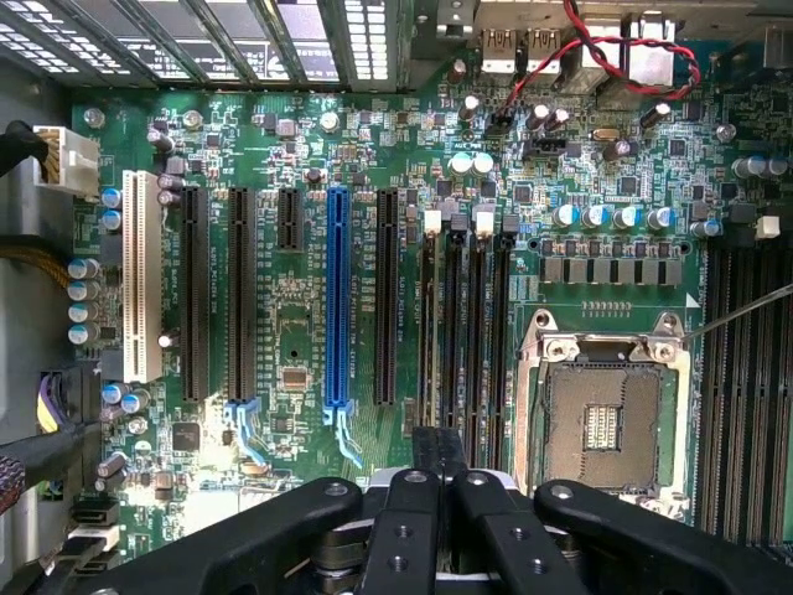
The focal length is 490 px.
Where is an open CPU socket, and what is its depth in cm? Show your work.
Position in the image: (607, 422)
Opposite edges: (516, 403), (688, 411)
Size in pixels = √((688 - 516)² + (411 - 403)²) = 172 px
True size ≈ 7.6 cm
Depth = focal length · true size / size in pixels = 490 · 7.6 / 172 = 21.7 cm
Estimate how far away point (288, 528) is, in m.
0.09
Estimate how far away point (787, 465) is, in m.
0.21
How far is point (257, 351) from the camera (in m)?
0.21
